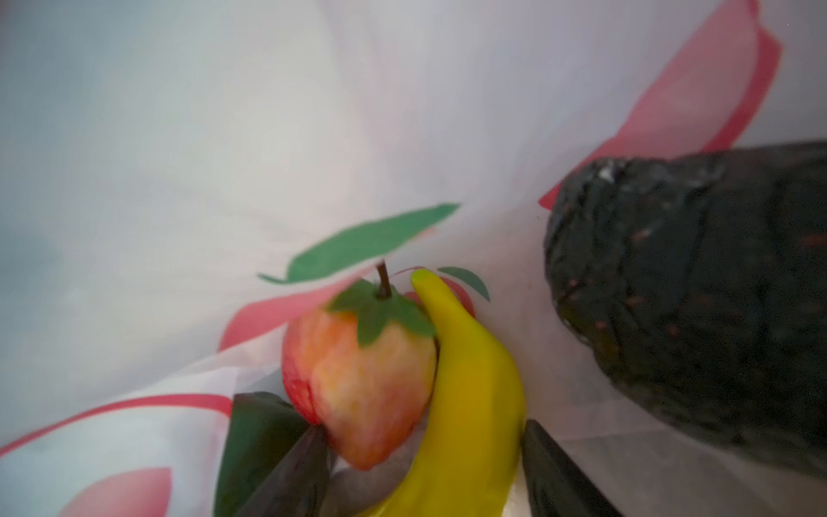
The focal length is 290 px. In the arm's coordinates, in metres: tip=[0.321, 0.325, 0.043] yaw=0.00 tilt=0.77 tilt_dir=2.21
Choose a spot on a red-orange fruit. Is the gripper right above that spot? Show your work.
Red-orange fruit: at (358, 380)
Where the gripper would land: (418, 432)
Error right in the picture ≈ -0.013 m
Error up in the picture ≈ 0.017 m
Picture right, in the arm's axes = (cos(yaw), sin(yaw)) = (cos(0.00), sin(0.00)) = (1.000, 0.000)
Picture up, in the arm's axes = (-sin(yaw), cos(yaw)) = (0.000, 1.000)
Move = error right × picture right + error up × picture up = -0.013 × (1.000, 0.000) + 0.017 × (0.000, 1.000) = (-0.013, 0.017) m
New position = tip + move = (0.321, 0.325) + (-0.013, 0.017) = (0.308, 0.342) m
Distance to move = √((-0.013)² + 0.017²) = 0.021 m
Lined up (within 0.02 m)? 0.021 ≥ 0.02, so no
